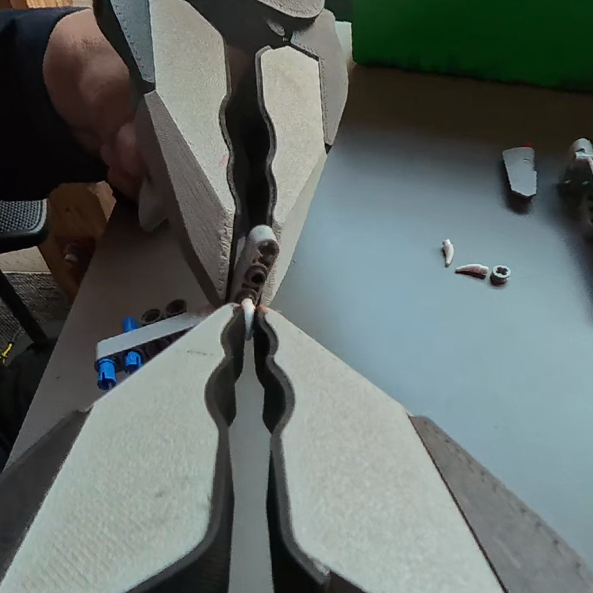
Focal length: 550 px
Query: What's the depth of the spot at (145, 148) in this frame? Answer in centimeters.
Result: Roughly 16.9 cm from the viewpoint.
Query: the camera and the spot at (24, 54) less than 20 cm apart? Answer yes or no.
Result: no
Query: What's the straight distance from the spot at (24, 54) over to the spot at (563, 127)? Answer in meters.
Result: Close to 0.278 m.
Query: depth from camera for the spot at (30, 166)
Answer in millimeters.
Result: The depth is 306 mm.
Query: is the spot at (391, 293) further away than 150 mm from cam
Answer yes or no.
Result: yes
